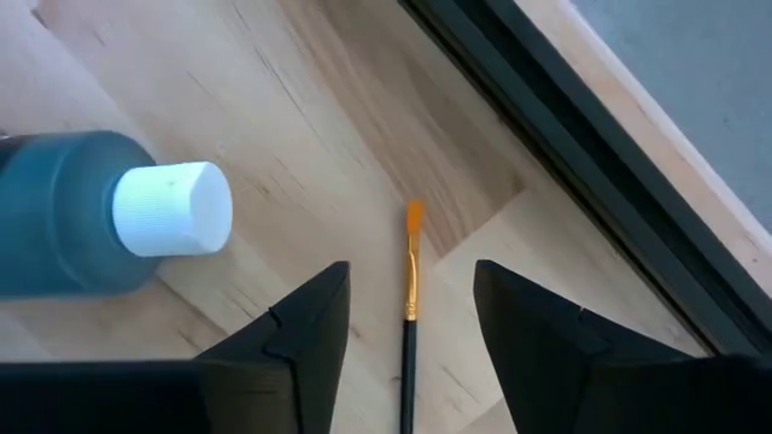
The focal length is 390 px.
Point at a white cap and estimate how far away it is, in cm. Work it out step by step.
Location: (173, 205)
Endpoints: (169, 165), (175, 254)
Size in pixels = √((175 - 169)² + (254 - 165)²) = 89 px
Real size ≈ 2.6 cm
Depth = focal length × real size / size in pixels = 390 × 2.6 / 89 = 11.4 cm
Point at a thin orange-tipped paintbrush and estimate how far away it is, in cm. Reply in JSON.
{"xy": [414, 205], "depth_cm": 13.8}
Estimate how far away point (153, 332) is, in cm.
14.8
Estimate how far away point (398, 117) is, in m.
0.14
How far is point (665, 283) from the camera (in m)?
0.13
